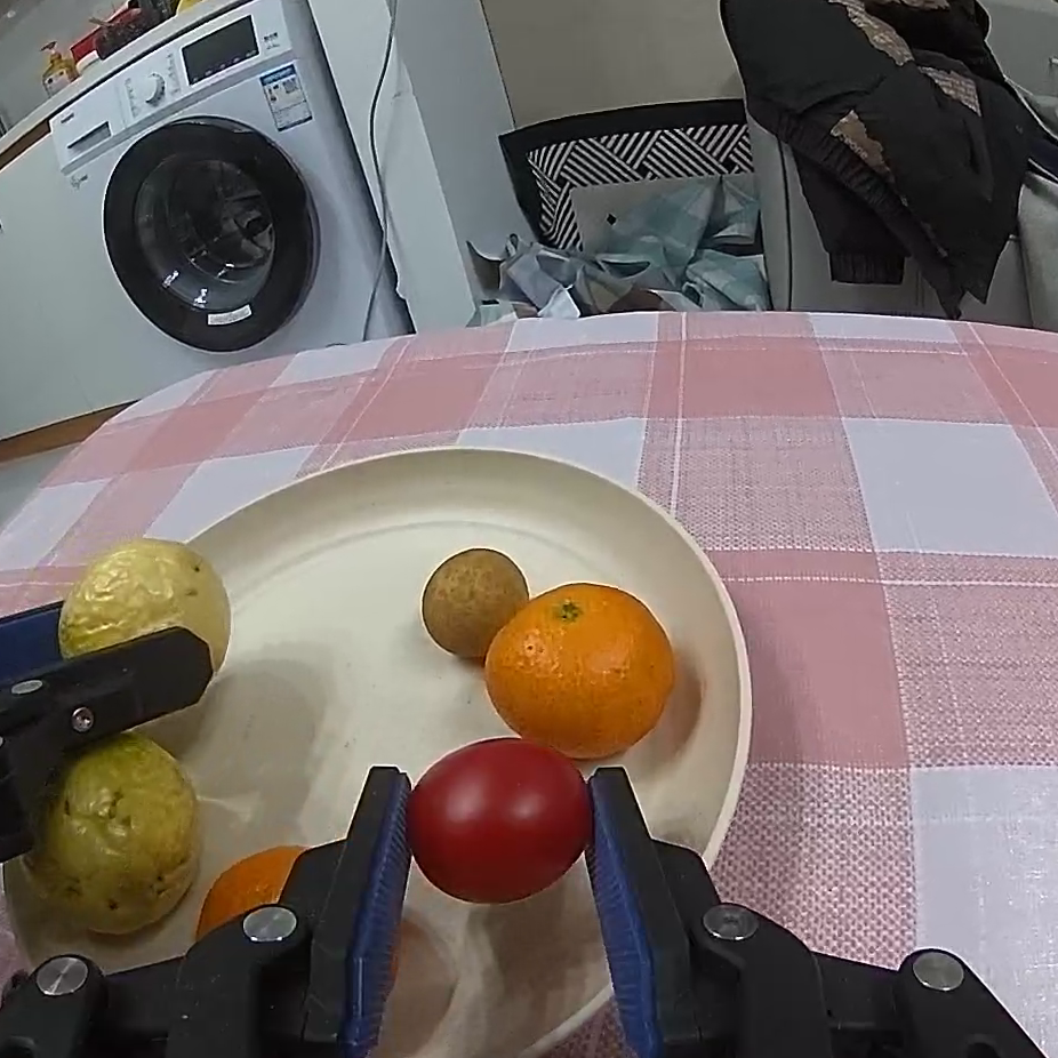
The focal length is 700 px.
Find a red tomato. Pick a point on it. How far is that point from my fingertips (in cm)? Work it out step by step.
Where the fingertips would meet: pixel (501, 815), depth: about 12.9 cm
Red tomato: pixel (497, 818), depth: about 10.6 cm
Ahead = object depth - fingertip depth = 10.6 - 12.9 = -2.3 cm
Right of the fingertips: about -0.1 cm
Down from the fingertips: about -0.6 cm
Straight-line distance = sqrt(ahead^2 + right^2 + down^2) = sqrt((-2.3)^2 + (-0.1)^2 + (-0.6)^2) = 2.4 cm
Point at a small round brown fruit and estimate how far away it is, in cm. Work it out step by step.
Pixel: (472, 596)
Edges: (436, 644), (505, 555)
Span in pixels = sqrt((505 - 436)^2 + (644 - 555)^2) = 113 px
Physical span: about 2.8 cm
Depth = focal length * physical span / span in pixels = 700 * 2.8 / 113 = 17.3 cm
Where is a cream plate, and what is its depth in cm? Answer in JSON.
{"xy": [333, 684], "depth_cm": 19.2}
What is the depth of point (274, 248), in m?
1.024
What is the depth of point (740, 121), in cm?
113.0
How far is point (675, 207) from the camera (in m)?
1.284
